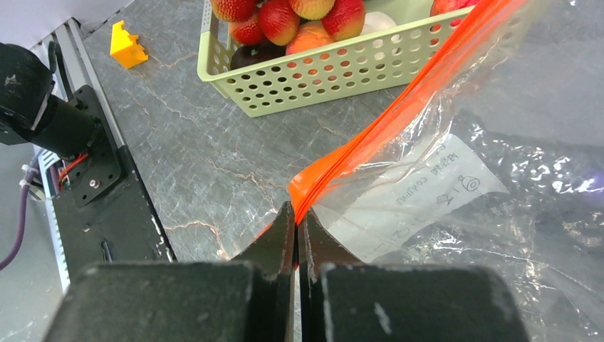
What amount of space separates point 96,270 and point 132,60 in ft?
1.643

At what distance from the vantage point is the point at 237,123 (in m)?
0.353

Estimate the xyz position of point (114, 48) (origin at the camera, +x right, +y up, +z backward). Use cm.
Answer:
(-26.5, 17.5, -43.4)

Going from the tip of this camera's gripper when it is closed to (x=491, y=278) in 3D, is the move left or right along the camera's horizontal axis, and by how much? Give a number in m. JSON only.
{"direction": "right", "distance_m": 0.022}

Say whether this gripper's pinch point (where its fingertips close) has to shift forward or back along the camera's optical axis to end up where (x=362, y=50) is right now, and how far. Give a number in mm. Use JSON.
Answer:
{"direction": "forward", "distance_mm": 98}

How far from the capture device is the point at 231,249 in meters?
0.297

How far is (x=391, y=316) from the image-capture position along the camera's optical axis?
3.0 centimetres

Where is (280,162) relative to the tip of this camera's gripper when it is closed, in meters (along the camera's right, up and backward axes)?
(-0.018, 0.026, -0.167)

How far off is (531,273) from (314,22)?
10.27 inches

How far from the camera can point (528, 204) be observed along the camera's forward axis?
9.25 inches

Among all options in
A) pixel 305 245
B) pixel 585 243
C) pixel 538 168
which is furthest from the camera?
pixel 538 168

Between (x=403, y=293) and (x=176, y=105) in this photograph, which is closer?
(x=403, y=293)

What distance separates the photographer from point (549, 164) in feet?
0.786

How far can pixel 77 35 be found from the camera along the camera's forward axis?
1.768ft

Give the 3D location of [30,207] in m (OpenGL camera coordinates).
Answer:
(-0.355, -0.047, -0.401)

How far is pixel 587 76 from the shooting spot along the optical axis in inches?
10.12

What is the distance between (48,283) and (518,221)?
0.472 m

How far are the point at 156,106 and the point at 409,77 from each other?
31.6 centimetres

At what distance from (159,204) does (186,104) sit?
0.132m

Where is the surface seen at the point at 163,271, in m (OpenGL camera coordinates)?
(-0.015, -0.011, -0.033)

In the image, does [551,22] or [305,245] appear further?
[551,22]

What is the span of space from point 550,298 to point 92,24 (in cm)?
74.2

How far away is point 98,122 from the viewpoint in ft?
1.337

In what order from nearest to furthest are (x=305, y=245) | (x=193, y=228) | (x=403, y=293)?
(x=403, y=293)
(x=305, y=245)
(x=193, y=228)

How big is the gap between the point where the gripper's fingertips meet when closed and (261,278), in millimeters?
111

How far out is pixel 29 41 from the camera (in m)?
0.562

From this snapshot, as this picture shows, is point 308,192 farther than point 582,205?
No
